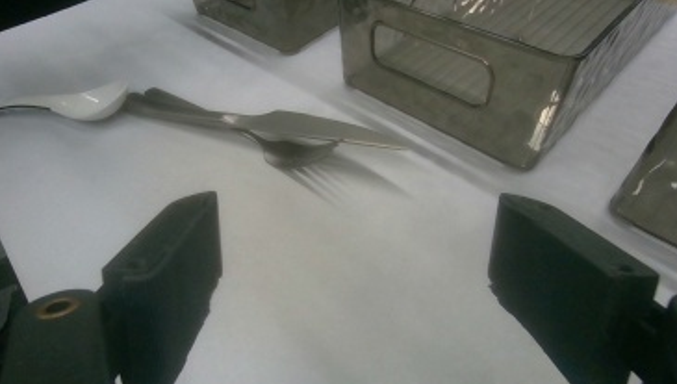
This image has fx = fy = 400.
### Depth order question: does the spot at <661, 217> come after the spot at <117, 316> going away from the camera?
yes

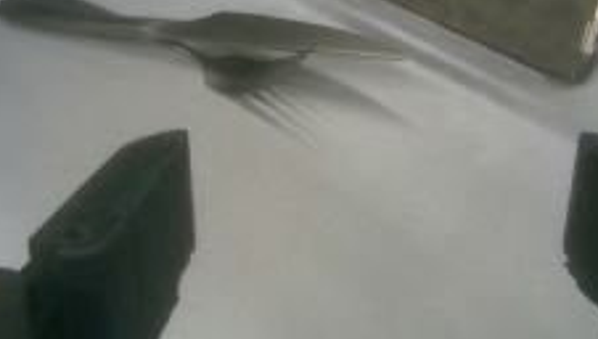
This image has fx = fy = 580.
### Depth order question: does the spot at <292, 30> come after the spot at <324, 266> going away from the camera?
yes

